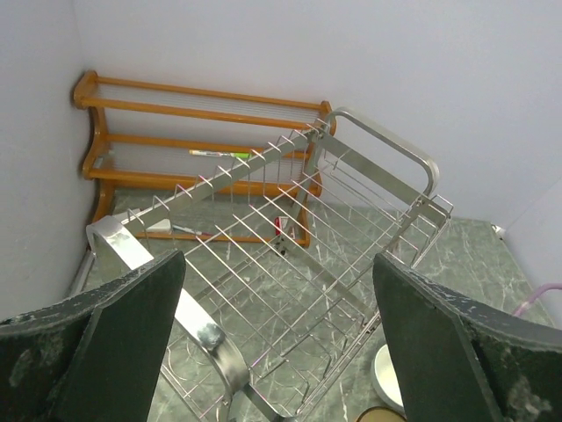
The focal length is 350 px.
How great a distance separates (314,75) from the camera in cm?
72.3

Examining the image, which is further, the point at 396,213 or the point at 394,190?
the point at 396,213

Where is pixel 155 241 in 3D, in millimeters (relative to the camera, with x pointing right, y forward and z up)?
(-285, 786, -64)

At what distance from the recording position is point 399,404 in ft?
1.915

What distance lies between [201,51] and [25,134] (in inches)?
13.71

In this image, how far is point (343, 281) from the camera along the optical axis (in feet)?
2.671

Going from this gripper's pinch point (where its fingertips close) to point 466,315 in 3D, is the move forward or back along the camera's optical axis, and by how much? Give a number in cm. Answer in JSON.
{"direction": "back", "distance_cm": 6.7}

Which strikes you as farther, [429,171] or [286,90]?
[286,90]

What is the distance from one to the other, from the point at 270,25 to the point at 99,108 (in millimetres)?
392

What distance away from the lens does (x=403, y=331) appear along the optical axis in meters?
0.113

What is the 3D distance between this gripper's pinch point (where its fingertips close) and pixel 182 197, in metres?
0.282

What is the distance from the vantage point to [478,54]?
0.702m

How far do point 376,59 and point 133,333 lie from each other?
742 millimetres

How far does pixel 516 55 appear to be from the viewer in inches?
27.80

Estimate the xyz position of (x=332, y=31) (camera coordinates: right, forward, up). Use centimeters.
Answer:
(10.1, 66.1, 35.3)

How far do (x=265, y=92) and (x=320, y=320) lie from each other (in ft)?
1.646

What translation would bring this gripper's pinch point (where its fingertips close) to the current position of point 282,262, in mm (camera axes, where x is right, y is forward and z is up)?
(4, 671, -98)

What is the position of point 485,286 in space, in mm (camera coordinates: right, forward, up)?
(541, 898, -192)

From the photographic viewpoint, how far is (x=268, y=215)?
35.84 inches

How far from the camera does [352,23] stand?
2.141 feet

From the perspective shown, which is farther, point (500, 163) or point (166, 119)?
point (500, 163)

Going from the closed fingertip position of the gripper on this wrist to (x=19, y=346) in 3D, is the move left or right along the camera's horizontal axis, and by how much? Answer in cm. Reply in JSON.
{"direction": "left", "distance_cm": 4.4}

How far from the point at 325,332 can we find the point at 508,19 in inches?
28.14

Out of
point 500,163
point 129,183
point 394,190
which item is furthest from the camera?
point 500,163

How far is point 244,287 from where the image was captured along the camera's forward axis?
0.744 m

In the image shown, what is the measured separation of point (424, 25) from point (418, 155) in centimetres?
35.3

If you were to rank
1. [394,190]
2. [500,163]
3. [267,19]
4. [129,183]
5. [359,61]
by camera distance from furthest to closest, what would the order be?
[500,163], [129,183], [359,61], [267,19], [394,190]
